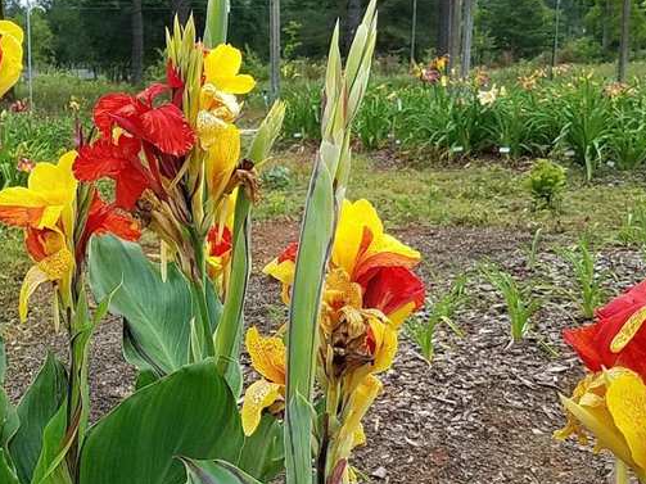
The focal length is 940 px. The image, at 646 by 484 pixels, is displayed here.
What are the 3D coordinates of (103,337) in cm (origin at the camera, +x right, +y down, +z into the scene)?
(-80, 35, 339)

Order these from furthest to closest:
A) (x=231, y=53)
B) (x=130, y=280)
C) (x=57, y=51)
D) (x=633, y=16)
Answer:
(x=57, y=51)
(x=633, y=16)
(x=130, y=280)
(x=231, y=53)

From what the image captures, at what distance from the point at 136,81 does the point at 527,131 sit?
13080 millimetres

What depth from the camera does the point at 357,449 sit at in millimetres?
2578

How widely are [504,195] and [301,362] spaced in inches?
211

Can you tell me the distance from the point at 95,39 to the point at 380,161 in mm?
19198

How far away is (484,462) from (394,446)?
9.8 inches

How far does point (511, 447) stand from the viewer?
257 cm

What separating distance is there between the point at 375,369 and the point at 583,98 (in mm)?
6820

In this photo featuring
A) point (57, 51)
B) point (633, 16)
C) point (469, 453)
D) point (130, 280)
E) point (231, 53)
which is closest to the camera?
point (231, 53)

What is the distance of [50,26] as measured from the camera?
3161 cm

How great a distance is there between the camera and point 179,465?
107 cm

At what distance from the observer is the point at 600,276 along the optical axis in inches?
146

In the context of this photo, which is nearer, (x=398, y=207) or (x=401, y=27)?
(x=398, y=207)

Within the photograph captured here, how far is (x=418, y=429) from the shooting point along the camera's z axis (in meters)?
2.66

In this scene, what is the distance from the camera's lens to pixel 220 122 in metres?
1.00

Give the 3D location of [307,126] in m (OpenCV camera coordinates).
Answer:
(-0.14, -1.05, 8.70)

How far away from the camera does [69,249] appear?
115 centimetres

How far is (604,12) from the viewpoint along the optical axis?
22.6 meters

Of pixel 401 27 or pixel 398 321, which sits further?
pixel 401 27

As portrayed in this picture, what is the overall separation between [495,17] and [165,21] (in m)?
12.0

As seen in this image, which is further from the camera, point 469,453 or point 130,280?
point 469,453

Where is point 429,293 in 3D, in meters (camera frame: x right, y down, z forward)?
(0.42, 0.20, 3.71)
